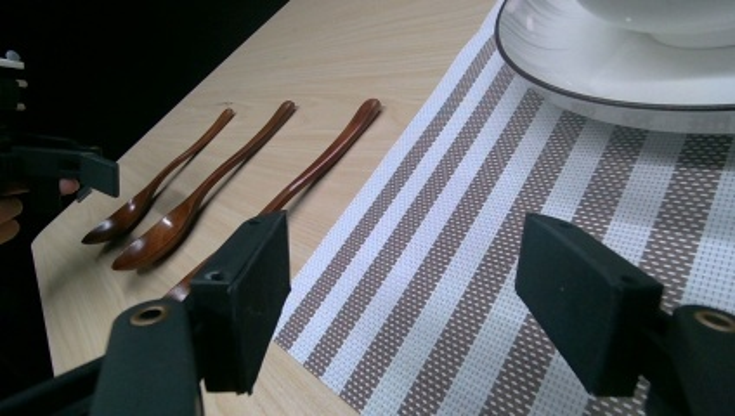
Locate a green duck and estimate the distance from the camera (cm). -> I can't answer that: there isn't a green duck in the photo.
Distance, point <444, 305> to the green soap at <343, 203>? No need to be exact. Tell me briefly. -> I don't see a green soap.
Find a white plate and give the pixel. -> <607, 82>
